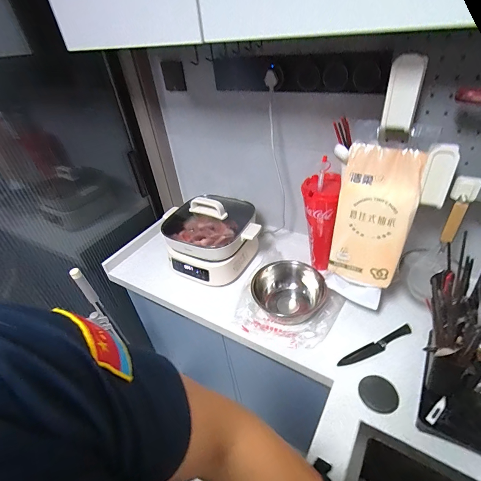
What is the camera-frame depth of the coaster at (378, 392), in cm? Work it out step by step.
Edge pixels: (358, 394), (398, 394)
Actual size across the view ≈ 8.9 cm
Size in pixels = 398 - 358 = 40 px
Focal length ≈ 300 px
Distance = focal length * actual size / size in pixels = 300 * 8.9 / 40 = 66.8 cm
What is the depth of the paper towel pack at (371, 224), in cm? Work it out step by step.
Edge pixels: (388, 147), (362, 285)
Actual size across the view ≈ 32.6 cm
Size in pixels = sqrt((388 - 362)^2 + (285 - 147)^2) = 140 px
Distance = focal length * actual size / size in pixels = 300 * 32.6 / 140 = 69.9 cm
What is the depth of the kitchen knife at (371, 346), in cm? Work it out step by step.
Edge pixels: (337, 366), (410, 327)
Actual size across the view ≈ 21.2 cm
Size in pixels = sqrt((410 - 337)^2 + (366 - 327)^2) = 83 px
Distance = focal length * actual size / size in pixels = 300 * 21.2 / 83 = 76.6 cm
